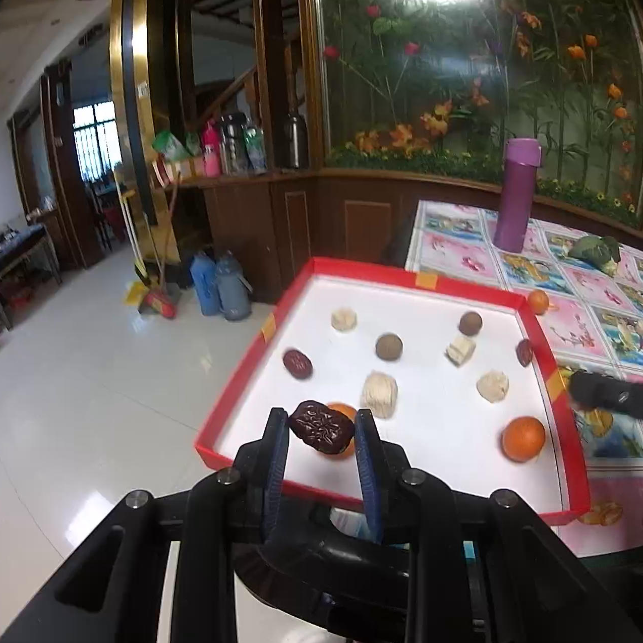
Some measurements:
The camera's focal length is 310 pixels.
**Suppose a cable pulls the orange at (x=524, y=435) and the tall purple flask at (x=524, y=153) toward the lens at the same speed. Does the orange at (x=524, y=435) arrive first?**
Yes.

**For which would a laser rangefinder at the camera measure a longer light flight time: the orange at (x=524, y=435) or the tall purple flask?**
The tall purple flask.

**If the camera image is displayed rotated a half-turn, which side, right or left, would the orange at (x=524, y=435) be on relative to the dark wrinkled dried fruit at (x=317, y=424)?**
Left.

**If only the right half of the picture were blacked out, would the tall purple flask be mostly blacked out too?**
Yes.

**From the camera's viewpoint, should the tall purple flask be moved right or left to close the sideways gap to the dark wrinkled dried fruit at (x=317, y=424)?**
Left.

**Would placing the dark wrinkled dried fruit at (x=317, y=424) require less free space than placing the tall purple flask?**
Yes.

